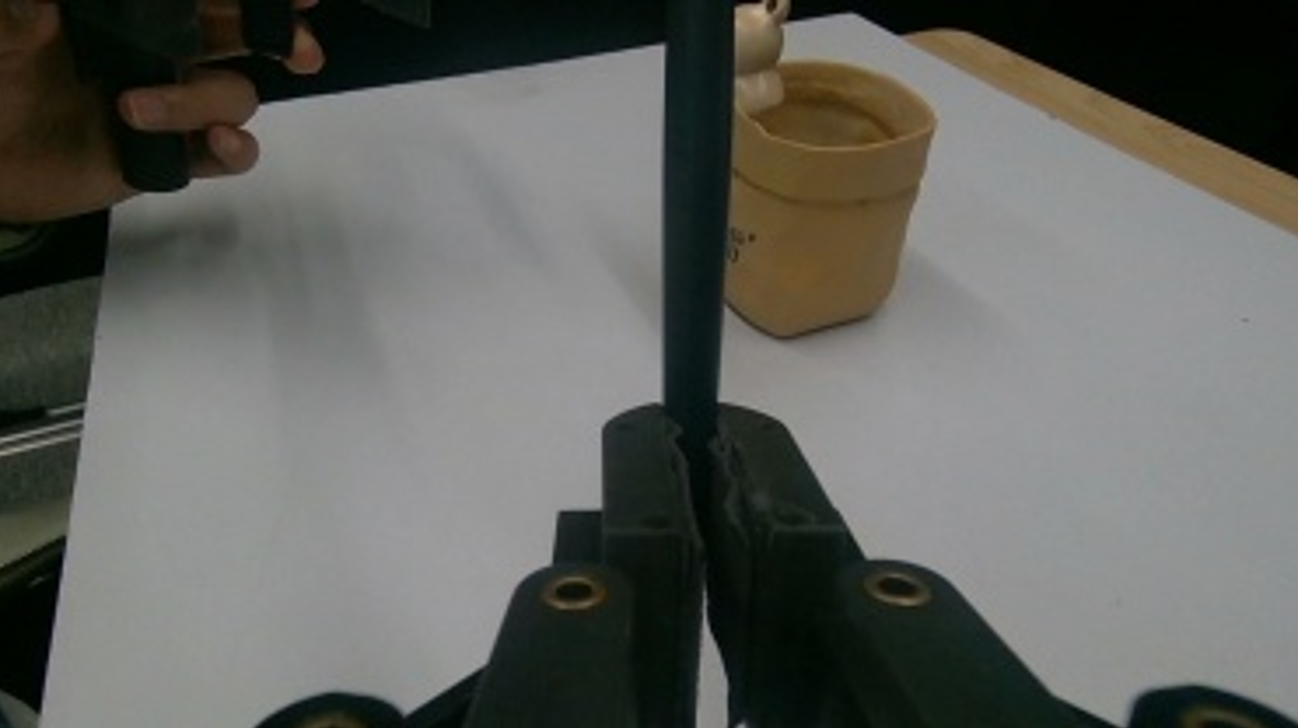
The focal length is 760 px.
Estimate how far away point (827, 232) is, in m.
0.257
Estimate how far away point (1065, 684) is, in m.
0.191
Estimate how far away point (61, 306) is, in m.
1.510
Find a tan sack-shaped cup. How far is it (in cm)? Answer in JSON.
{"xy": [788, 246], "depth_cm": 26.3}
